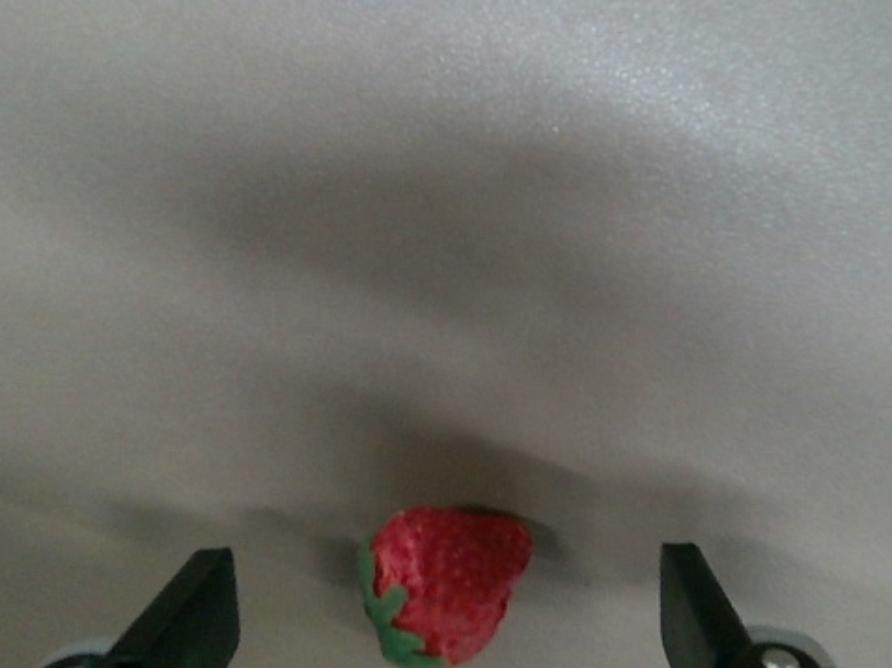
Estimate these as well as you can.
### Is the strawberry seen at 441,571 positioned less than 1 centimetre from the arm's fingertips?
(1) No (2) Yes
1

